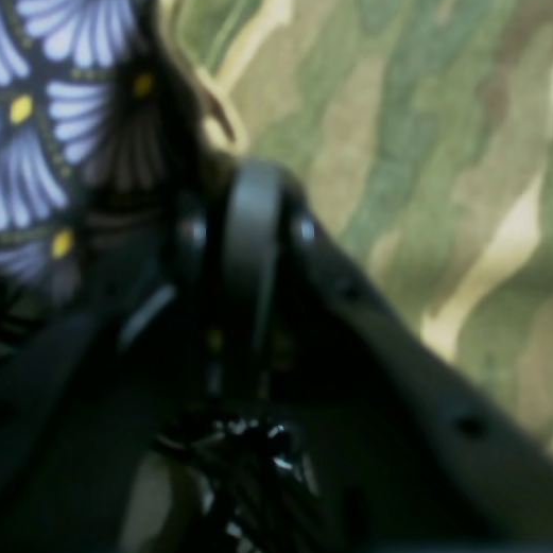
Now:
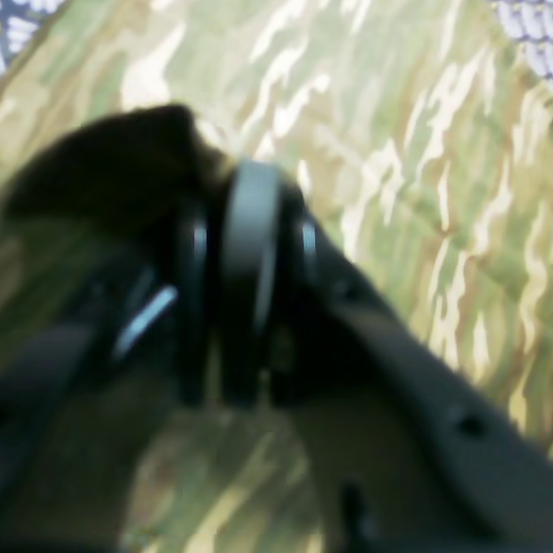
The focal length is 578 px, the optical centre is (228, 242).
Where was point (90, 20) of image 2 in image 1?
out of view
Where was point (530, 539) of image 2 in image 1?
on the gripper
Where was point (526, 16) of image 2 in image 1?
out of view
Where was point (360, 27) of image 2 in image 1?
out of view
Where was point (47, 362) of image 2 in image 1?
on the gripper
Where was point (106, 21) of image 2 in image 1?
out of view
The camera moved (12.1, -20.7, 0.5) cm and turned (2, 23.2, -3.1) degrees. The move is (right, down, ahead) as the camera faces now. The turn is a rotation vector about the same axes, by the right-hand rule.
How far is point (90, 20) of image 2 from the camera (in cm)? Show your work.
Match in image 1: out of view, so can't triangulate
Estimated depth ≈ 22.4 cm
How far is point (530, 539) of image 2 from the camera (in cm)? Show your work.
Match in image 1: it moves with the camera, so can't triangulate
Estimated depth ≈ 5.2 cm
